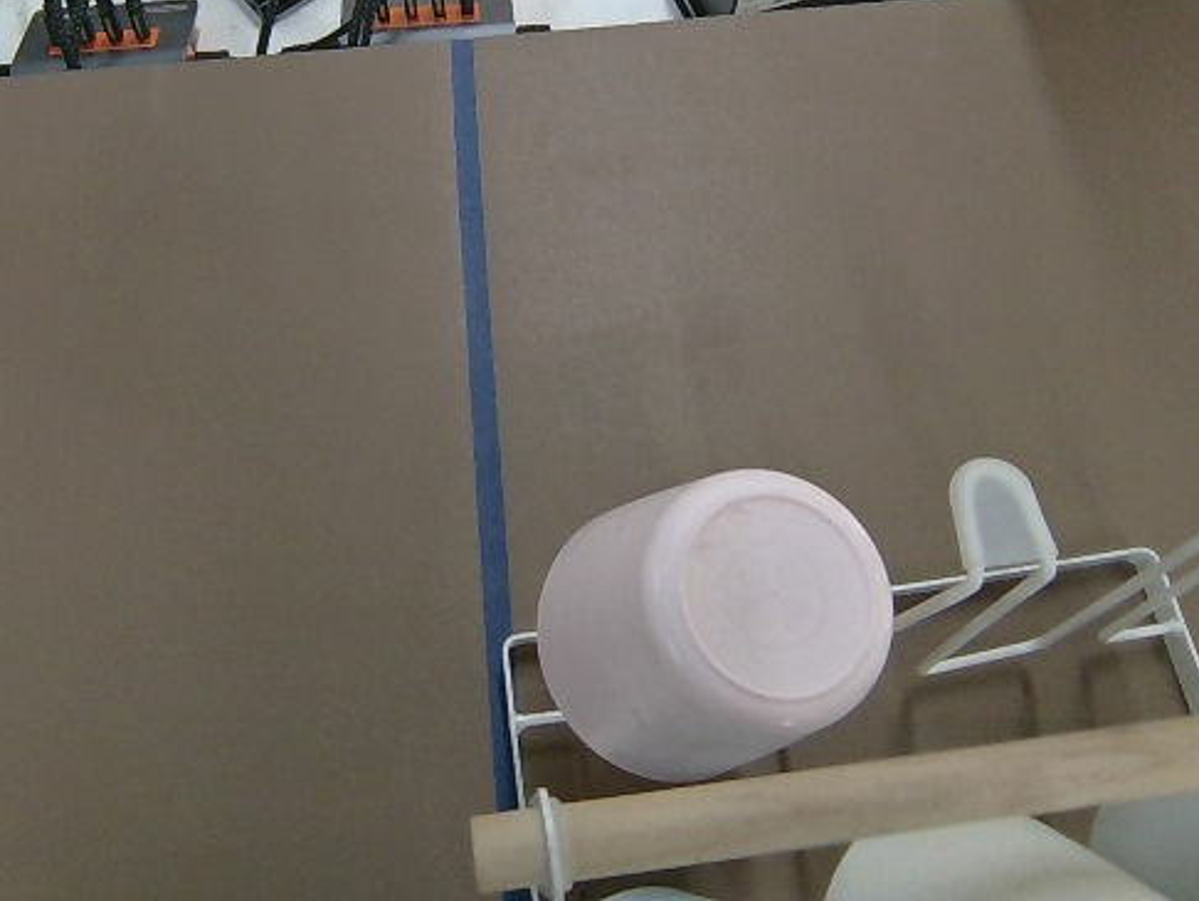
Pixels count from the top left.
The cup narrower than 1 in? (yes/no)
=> No
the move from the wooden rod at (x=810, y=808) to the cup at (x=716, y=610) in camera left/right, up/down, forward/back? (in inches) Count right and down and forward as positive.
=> -0.4, -1.1, +1.3
